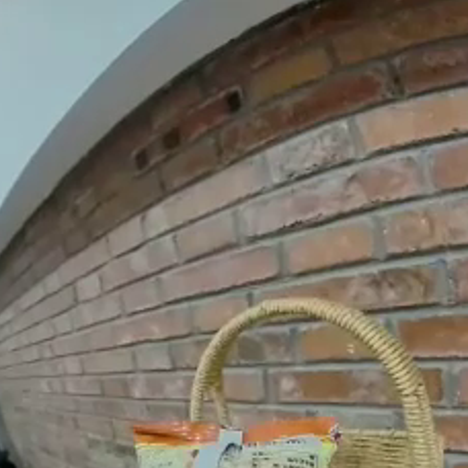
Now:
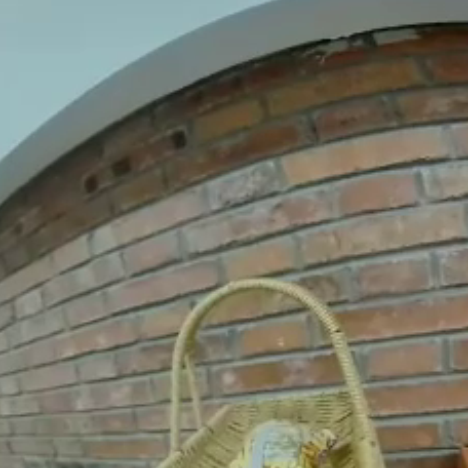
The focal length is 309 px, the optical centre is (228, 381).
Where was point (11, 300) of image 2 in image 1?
[72, 283]
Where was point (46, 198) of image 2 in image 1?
[99, 177]
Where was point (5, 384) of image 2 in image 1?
[69, 364]
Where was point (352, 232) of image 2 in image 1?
[449, 214]
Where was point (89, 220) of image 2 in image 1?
[141, 200]
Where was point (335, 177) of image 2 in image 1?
[427, 141]
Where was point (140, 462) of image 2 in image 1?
hidden
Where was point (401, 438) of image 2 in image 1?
out of view
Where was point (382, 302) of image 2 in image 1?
out of view
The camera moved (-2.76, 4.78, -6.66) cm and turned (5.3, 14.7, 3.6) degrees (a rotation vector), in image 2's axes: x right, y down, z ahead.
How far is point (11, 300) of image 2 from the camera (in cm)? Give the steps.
Same point in image 1: (72, 283)
Lens distortion: too large to triangulate
Depth ≈ 66.1 cm
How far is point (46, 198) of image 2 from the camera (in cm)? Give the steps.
Same point in image 1: (99, 177)
Lens distortion: too large to triangulate
Depth ≈ 54.6 cm
